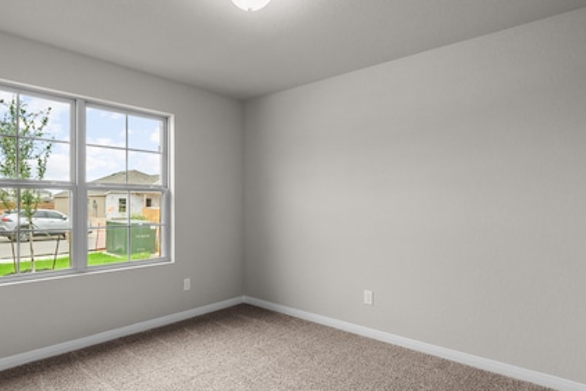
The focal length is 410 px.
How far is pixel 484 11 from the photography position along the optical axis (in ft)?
9.56

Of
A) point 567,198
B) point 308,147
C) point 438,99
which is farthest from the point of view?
point 308,147

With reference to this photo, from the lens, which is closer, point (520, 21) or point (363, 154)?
point (520, 21)

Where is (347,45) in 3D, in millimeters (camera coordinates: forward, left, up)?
(3379, -406, 1193)

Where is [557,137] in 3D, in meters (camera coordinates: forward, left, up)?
(3.02, -1.74, 0.38)

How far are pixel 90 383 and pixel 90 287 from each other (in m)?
0.94

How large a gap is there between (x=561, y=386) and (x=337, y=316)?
1.76m

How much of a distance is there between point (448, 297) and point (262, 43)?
8.21 ft

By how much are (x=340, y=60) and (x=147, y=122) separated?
1944 millimetres

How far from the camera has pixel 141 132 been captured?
3.93 m

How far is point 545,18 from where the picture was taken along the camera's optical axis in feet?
10.0

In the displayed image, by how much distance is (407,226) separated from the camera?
3669mm

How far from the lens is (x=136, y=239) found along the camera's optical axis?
3.84m

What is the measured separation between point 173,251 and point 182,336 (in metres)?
0.87

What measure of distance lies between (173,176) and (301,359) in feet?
7.09

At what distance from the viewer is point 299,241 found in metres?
4.38

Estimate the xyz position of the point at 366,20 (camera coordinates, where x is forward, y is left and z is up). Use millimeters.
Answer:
(2950, -484, 1205)

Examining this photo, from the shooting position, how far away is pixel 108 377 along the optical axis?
2.70 meters

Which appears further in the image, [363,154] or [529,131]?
[363,154]

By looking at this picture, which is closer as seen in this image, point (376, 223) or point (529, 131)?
point (529, 131)

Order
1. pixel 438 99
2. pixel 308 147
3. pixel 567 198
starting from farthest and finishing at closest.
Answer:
1. pixel 308 147
2. pixel 438 99
3. pixel 567 198

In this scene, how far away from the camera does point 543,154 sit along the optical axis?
306 centimetres

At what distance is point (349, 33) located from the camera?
317 cm
